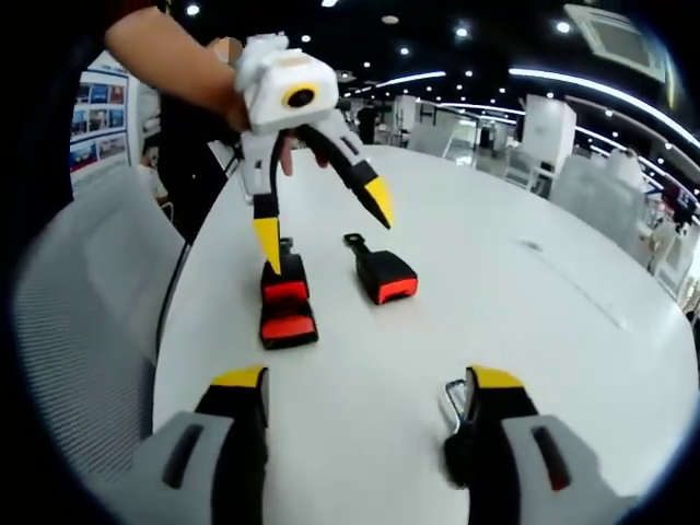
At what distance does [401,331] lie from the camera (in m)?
0.21

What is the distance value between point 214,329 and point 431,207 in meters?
0.48

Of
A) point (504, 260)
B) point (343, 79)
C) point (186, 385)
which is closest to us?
point (186, 385)

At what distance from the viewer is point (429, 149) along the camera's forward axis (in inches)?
54.80

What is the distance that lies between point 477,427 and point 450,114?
6.76m

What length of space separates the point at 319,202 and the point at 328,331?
0.36m

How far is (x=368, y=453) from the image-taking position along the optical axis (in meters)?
0.12

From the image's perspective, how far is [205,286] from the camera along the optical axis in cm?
25.9

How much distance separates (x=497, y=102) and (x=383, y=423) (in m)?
6.88

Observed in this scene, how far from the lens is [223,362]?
0.569 feet

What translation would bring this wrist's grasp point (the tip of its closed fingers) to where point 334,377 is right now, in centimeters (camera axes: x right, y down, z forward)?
(-2.4, 2.8, 4.7)

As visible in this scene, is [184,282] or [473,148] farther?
[473,148]

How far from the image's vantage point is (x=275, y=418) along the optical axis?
0.14 meters

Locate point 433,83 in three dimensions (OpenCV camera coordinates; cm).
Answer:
(208.5, -510.6, 463.3)

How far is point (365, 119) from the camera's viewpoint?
4381 millimetres

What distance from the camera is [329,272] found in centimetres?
28.8

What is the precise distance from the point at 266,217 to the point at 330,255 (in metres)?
0.15

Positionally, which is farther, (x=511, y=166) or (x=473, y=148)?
(x=473, y=148)

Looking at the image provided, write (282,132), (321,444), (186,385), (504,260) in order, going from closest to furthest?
(321,444) → (186,385) → (282,132) → (504,260)

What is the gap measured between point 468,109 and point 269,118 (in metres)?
6.94

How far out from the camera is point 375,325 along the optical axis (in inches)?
8.65

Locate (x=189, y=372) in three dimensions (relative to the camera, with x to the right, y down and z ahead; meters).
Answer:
(-0.159, 0.099, 0.157)

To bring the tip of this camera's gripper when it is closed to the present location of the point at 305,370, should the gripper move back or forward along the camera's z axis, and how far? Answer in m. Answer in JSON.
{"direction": "forward", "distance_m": 0.051}

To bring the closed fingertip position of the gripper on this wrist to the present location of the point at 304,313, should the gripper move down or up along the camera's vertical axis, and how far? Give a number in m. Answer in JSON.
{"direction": "up", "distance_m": 0.022}

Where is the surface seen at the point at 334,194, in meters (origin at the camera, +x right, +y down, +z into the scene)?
(-0.061, -0.183, 0.552)

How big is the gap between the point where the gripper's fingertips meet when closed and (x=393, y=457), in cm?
7.2
